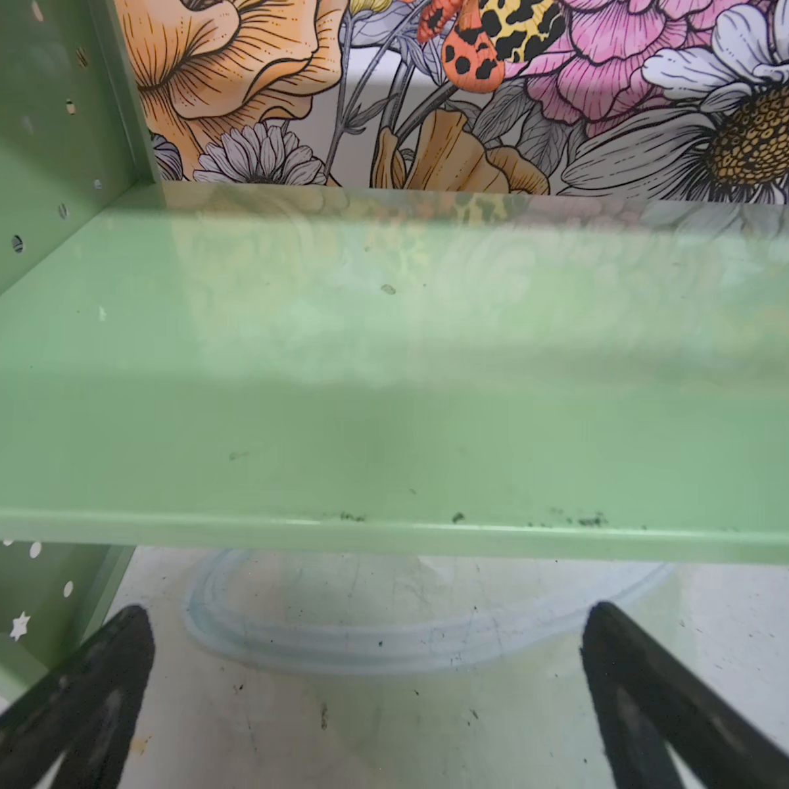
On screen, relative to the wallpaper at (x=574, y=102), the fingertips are lower.
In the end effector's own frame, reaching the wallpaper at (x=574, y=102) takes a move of 18 cm right, 12 cm up and 36 cm forward.
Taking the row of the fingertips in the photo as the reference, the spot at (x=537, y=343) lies above it.
